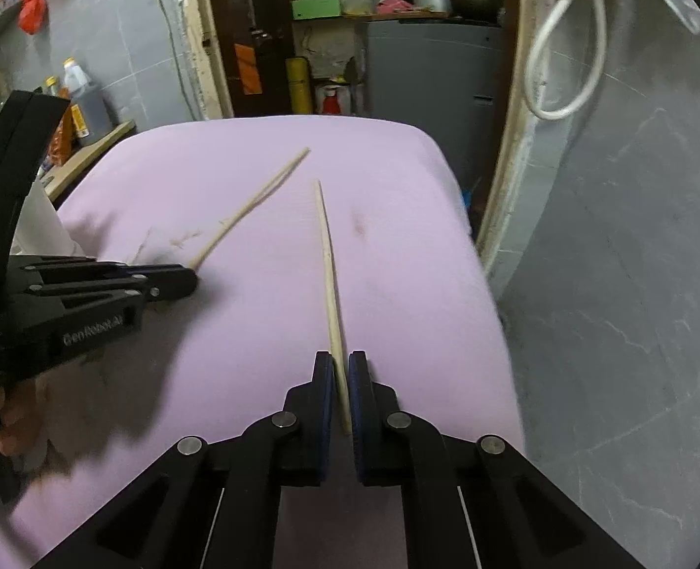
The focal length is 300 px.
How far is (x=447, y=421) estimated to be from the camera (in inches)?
4.41

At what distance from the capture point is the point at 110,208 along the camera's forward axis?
239mm

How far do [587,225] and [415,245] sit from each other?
0.585 metres

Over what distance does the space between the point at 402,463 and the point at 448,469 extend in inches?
0.52

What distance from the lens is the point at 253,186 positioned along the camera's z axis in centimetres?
23.8

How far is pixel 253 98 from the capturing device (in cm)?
116.3

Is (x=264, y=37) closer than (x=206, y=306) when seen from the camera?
No

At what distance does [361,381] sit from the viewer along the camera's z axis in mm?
102

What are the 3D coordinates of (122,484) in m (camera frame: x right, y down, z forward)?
(-0.107, 0.097, 0.090)

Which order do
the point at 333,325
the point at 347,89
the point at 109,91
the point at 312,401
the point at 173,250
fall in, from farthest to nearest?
the point at 347,89 > the point at 109,91 > the point at 173,250 > the point at 333,325 > the point at 312,401

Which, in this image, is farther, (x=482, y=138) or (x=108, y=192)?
(x=482, y=138)

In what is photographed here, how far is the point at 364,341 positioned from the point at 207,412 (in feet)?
0.268

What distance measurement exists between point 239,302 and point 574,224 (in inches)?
28.35

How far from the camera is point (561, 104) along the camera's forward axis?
46.6cm

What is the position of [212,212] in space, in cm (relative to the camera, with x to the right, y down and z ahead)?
(-10.9, -5.7, 21.9)

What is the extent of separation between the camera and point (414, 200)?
0.708 feet

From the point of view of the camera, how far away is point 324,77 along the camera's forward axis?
1.453 m

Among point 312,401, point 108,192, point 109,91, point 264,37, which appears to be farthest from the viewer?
point 264,37

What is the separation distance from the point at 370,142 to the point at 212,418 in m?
0.276

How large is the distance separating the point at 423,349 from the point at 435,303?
1.17 inches

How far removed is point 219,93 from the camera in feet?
1.788

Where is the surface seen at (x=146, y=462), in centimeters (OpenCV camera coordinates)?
(-9.5, 8.5, 10.1)

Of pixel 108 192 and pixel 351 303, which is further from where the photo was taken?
pixel 108 192
